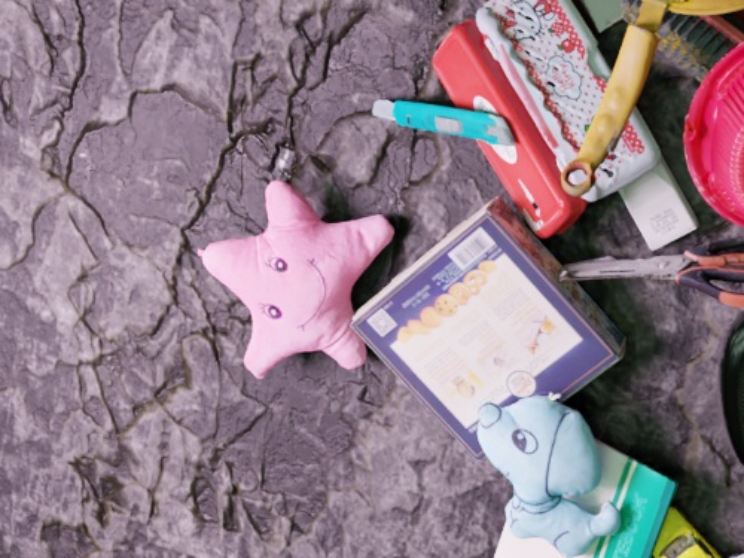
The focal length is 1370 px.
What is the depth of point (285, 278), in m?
1.26
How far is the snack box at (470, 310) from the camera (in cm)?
124.8
